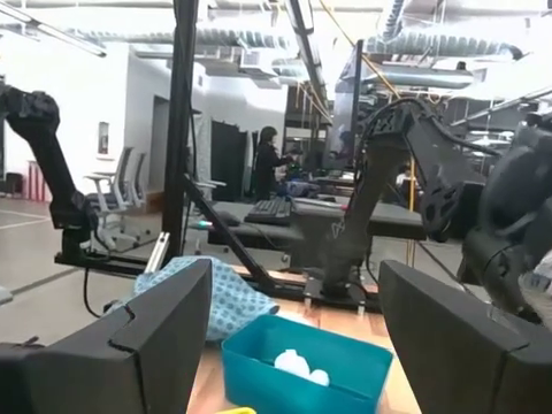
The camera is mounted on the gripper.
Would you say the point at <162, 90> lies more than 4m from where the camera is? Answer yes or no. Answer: yes
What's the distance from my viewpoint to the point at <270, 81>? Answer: 5.05m.
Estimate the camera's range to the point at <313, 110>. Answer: I'd say 4.86m.
